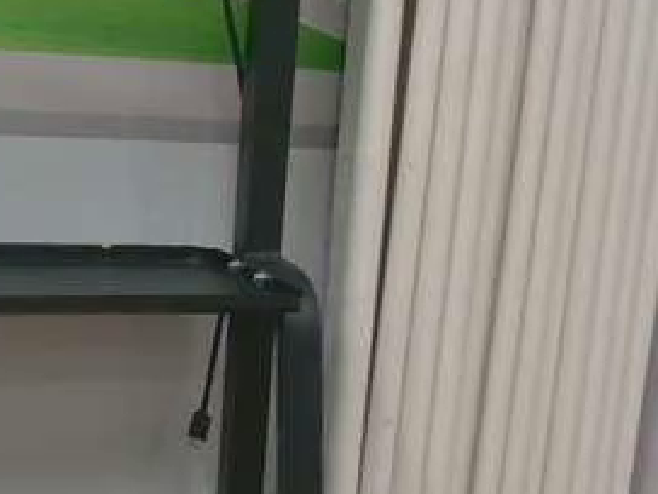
1. Quick one: the spot at pixel (x=1, y=197) or the spot at pixel (x=603, y=458), which is farther out from the camera?
The spot at pixel (x=603, y=458), by depth.
2. What depth would a depth sensor at the camera report for the spot at pixel (x=187, y=461)? Roughly is fine.
Estimated at 1093 mm.
3. Does the gap between the lens and the spot at pixel (x=110, y=337) exceed 400 mm? Write 1 for yes and 0 for no.
1
